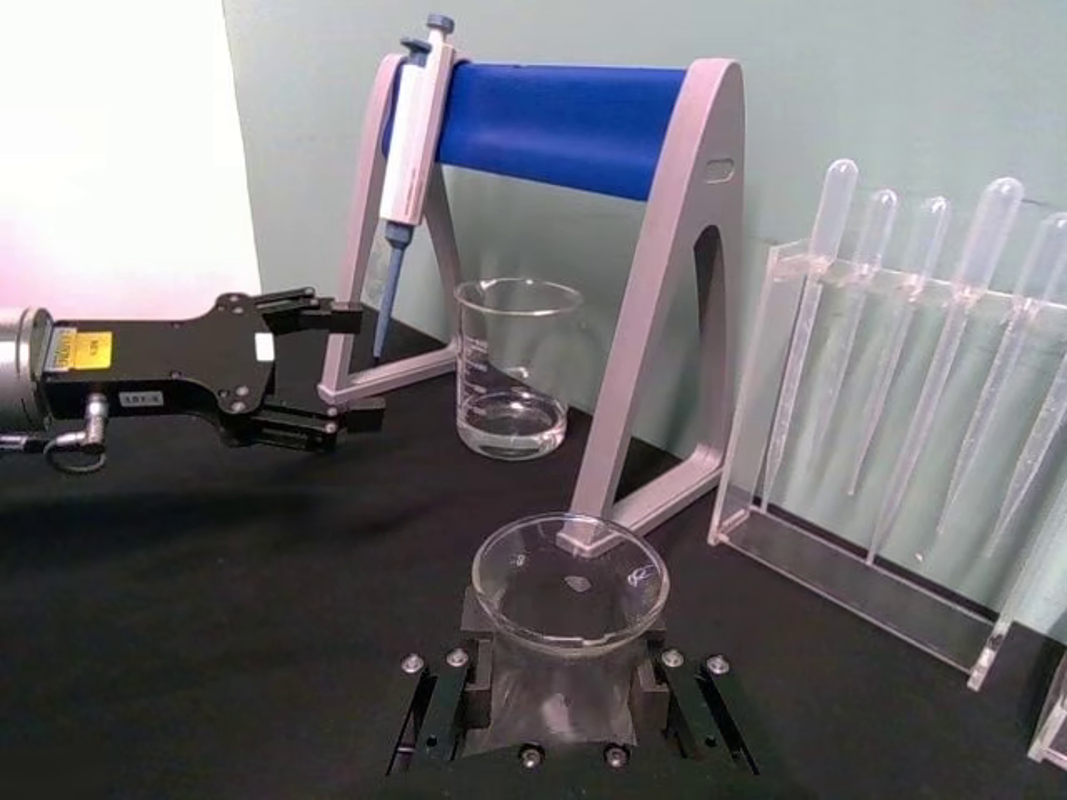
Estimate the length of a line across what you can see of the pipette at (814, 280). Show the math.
True size ≈ 19.1 cm
Opposite edges: (763, 488), (845, 160)
Size in the image = sqrt((845 - 763)^2 + (488 - 160)^2) = 338 px
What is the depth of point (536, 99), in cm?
39.6
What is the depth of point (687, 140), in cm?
32.1
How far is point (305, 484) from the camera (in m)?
0.444
